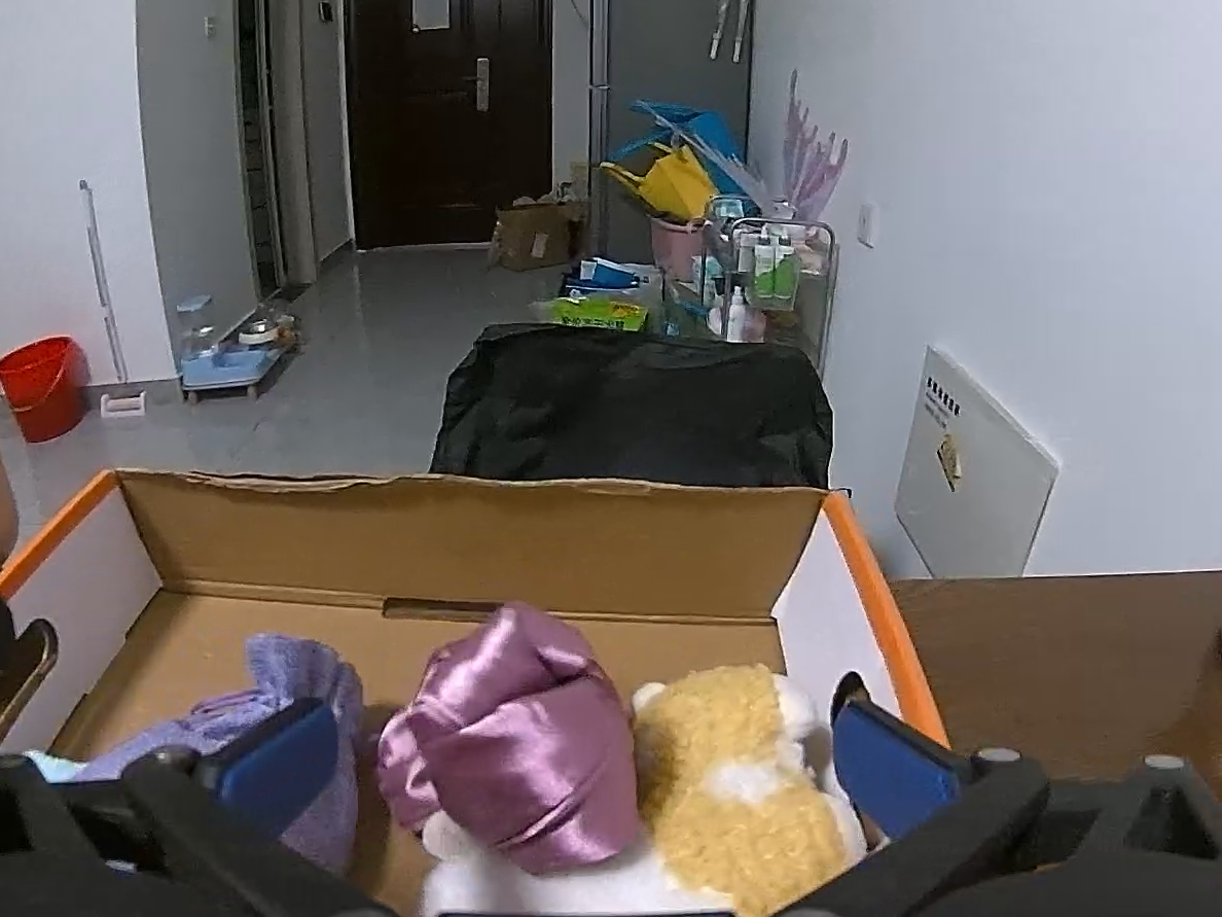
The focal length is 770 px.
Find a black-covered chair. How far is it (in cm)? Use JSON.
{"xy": [639, 399], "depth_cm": 97.3}
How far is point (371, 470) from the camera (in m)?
2.037
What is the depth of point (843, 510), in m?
0.284
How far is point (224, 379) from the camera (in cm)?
237.2
